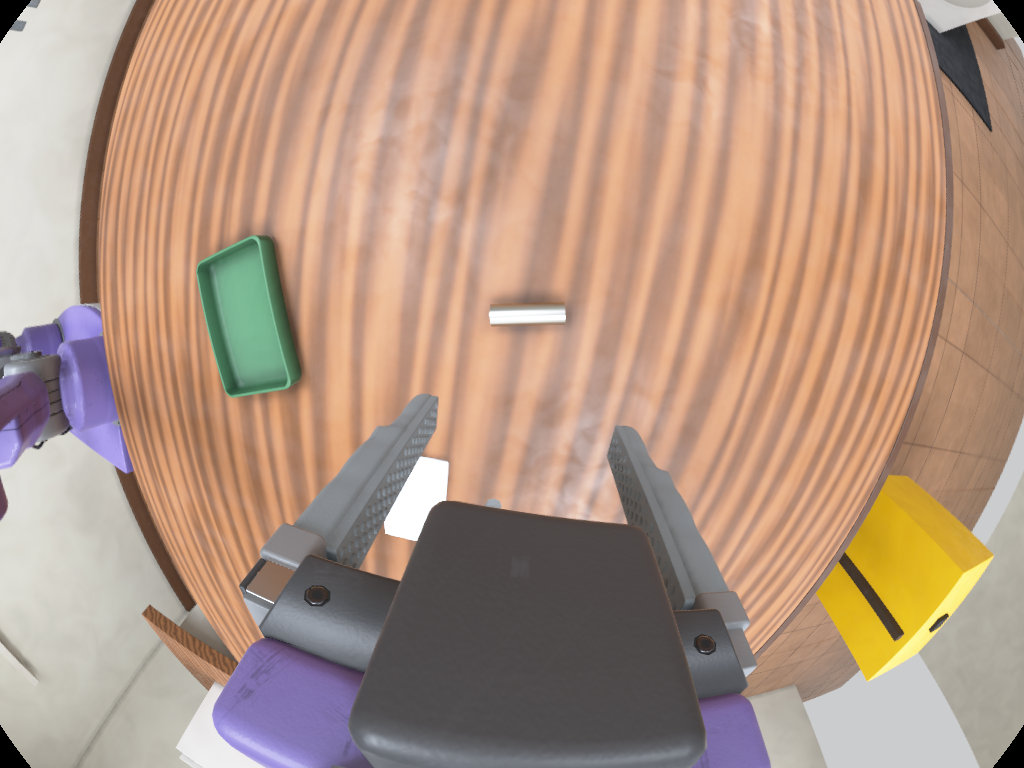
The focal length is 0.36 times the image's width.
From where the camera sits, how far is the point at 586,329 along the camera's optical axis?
25.8 centimetres

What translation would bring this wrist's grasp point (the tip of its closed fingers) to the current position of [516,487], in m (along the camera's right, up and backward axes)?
(-0.002, -0.068, -0.137)

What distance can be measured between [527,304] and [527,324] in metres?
0.014

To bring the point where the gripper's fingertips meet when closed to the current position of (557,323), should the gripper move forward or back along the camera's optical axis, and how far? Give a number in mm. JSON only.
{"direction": "forward", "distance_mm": 78}

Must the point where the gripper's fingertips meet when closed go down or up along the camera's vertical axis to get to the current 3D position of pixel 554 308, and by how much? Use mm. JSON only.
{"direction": "up", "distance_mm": 70}

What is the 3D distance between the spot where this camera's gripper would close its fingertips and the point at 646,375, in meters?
0.139

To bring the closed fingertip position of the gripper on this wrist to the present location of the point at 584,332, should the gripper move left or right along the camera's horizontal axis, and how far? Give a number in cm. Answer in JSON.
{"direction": "right", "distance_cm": 4.6}

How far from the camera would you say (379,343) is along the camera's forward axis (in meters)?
0.271

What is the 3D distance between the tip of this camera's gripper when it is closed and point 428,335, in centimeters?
13.2

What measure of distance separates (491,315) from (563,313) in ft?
0.156

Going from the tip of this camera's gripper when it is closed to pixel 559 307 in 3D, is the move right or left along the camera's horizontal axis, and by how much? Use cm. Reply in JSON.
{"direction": "right", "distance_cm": 2.5}

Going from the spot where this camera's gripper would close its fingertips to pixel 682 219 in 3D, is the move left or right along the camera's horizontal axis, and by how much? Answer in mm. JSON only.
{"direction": "right", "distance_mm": 115}

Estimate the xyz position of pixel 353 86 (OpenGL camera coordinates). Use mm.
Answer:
(-123, 231, -204)

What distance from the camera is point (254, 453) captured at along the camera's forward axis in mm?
320

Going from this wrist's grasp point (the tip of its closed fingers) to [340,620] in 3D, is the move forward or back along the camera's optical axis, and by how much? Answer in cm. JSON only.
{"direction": "back", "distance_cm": 12.2}

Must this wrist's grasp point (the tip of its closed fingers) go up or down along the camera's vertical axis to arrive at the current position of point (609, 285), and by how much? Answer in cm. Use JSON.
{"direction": "up", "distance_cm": 8.8}

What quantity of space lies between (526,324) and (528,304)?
14 mm

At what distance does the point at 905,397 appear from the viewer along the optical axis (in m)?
0.248

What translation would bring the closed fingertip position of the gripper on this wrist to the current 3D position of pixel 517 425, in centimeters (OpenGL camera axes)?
(-0.2, -1.2, -11.8)

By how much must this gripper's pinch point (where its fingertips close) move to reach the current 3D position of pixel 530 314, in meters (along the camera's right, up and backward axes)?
(0.006, 0.066, -0.074)
